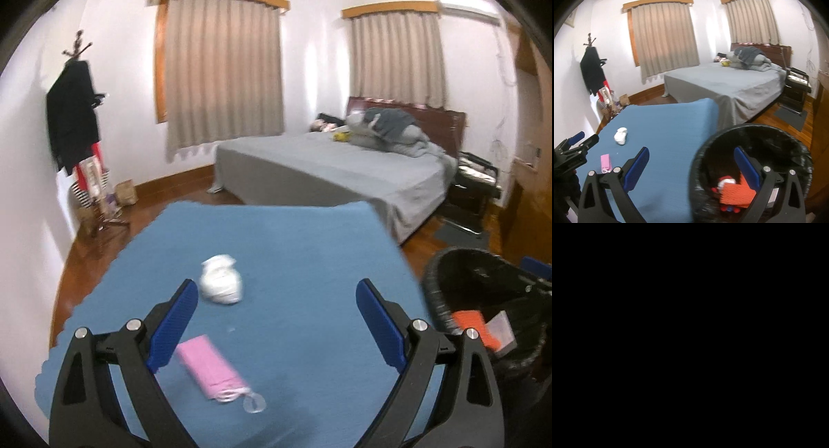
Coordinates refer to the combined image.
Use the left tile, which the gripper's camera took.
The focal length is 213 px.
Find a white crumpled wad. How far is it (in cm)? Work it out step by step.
Pixel: (223, 284)
Edges: (198, 280), (242, 280)
Apparent span = 242 - 198 = 44 px
Physical span ≈ 6.2 cm
Depth = focal length · physical span / apparent span = 213 · 6.2 / 44 = 30.0 cm
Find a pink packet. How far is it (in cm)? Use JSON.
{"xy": [211, 371], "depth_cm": 17.4}
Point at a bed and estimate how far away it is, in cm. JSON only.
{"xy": [328, 165], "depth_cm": 106.5}
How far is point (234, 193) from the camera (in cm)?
188.8
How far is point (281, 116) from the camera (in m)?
2.637
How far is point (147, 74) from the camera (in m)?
1.493
